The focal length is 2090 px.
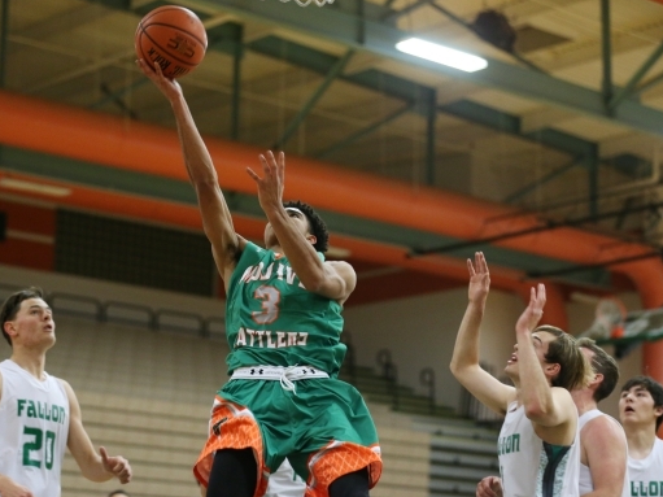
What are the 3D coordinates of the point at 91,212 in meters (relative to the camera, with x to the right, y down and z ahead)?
(-4.32, -0.65, 37.60)

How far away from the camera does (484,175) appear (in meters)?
37.9

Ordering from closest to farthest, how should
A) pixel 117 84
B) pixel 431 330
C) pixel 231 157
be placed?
1. pixel 231 157
2. pixel 117 84
3. pixel 431 330

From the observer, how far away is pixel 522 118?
34982 mm

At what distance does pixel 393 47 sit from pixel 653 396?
11.0 m

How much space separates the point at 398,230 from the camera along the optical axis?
1302 inches

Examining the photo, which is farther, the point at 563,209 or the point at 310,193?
the point at 563,209

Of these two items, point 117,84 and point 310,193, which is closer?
point 310,193

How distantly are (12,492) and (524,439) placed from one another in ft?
7.85

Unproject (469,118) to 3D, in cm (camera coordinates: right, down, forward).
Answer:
(224, -211, 3406)

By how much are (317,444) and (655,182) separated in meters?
27.1

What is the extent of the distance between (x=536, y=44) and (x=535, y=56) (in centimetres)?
69

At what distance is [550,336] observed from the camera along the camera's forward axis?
9.90 m

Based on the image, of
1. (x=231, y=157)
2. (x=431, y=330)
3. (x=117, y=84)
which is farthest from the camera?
(x=431, y=330)

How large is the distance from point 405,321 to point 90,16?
13439 millimetres

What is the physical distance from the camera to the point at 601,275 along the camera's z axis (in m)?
37.9

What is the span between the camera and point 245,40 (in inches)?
1167

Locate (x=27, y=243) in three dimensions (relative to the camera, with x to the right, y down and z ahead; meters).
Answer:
(-5.29, -0.09, 36.38)

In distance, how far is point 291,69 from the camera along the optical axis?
3193 centimetres

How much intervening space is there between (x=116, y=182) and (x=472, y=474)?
8.68 metres

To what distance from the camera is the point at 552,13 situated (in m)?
26.9

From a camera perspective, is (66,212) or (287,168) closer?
(287,168)

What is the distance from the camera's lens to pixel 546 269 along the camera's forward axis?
36.0 m
